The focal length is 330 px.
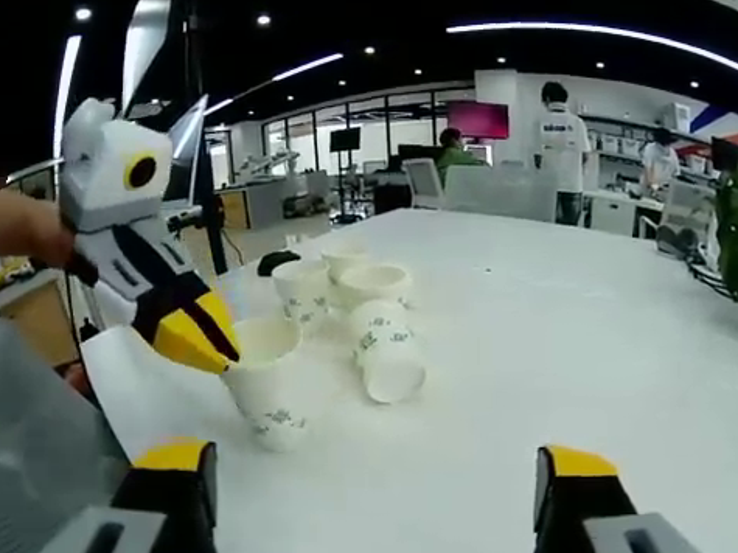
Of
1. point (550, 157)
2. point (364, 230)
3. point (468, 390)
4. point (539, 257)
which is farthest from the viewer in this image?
point (550, 157)

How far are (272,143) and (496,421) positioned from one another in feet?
19.56

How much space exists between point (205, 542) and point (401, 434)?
218 mm

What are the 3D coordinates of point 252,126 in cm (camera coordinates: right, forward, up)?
(-207.2, 512.3, 268.3)

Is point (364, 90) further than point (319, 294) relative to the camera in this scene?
Yes

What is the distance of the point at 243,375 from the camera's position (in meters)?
0.19

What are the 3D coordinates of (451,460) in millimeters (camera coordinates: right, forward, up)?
(63, 218, -142)

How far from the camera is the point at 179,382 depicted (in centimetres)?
32.2

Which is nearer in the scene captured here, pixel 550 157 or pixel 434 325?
pixel 434 325

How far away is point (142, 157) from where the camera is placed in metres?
0.16

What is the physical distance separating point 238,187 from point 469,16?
4022 mm

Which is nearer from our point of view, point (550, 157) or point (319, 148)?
point (550, 157)

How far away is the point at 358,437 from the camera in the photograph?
25.1cm

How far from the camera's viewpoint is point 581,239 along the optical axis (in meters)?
0.80

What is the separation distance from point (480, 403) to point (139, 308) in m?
0.29

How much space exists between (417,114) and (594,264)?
5.14 meters

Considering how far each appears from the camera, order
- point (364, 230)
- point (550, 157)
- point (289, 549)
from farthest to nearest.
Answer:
point (550, 157) → point (364, 230) → point (289, 549)

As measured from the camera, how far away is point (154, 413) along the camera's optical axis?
10.59 inches

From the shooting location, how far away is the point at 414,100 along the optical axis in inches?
193.29

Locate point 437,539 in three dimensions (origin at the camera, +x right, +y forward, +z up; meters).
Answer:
(0.043, 0.154, -0.167)

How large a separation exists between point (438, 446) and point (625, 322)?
362 millimetres

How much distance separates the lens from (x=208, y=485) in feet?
0.25

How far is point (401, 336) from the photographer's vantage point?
0.956 ft
